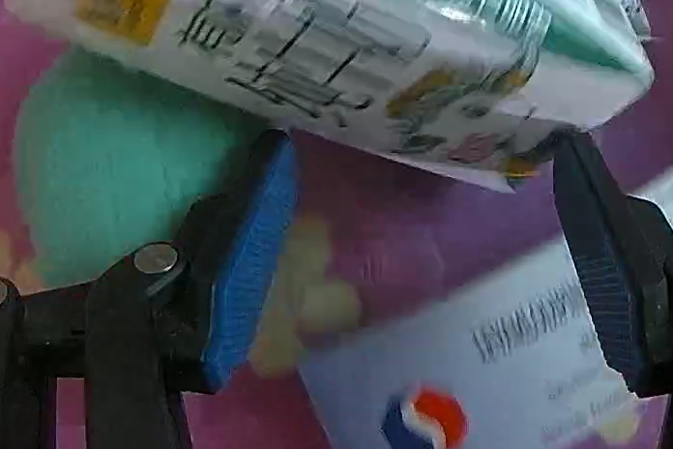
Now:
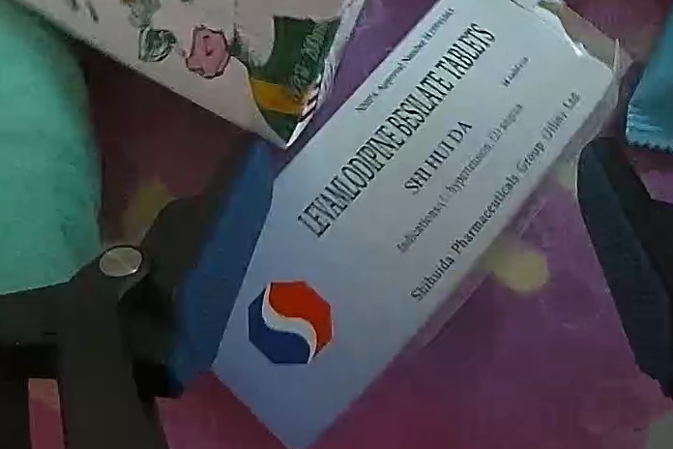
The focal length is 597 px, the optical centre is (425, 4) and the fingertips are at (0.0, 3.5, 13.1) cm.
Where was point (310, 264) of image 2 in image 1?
[467, 381]
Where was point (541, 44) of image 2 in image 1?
out of view
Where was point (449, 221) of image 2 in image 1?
[600, 385]
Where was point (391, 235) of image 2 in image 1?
[546, 380]
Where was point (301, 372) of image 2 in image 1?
out of view
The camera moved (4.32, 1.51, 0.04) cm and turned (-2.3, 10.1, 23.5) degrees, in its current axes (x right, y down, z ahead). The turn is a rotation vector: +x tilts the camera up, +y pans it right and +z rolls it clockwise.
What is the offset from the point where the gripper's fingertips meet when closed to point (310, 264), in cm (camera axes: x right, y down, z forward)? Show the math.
In image 1: (467, 381)
Lens distortion: too large to triangulate
Estimated depth ~ 11.4 cm
Right of the camera ~ -2.4 cm
Down from the camera ~ 5.4 cm
Offset = (right, down, depth) - fingertips = (-2.4, 5.4, 11.4) - (0.0, 3.5, 13.1) = (-2.4, 1.9, -1.7) cm
Would closing now pinch that exact spot? maybe
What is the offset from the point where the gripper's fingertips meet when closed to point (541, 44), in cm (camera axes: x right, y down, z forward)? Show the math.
In image 1: out of view, so can't triangulate
Estimated depth ~ 13.8 cm
Right of the camera = (x - centre x) * depth / focal length = (541 - 425) * 13.8 / 597 = 2.7 cm
Down from the camera = (y - centre y) * depth / focal length = (44 - 4) * 13.8 / 597 = 0.9 cm
Offset = (right, down, depth) - fingertips = (2.7, 0.9, 13.8) - (0.0, 3.5, 13.1) = (2.7, -2.6, 0.7) cm
Would closing now pinch that exact spot? no
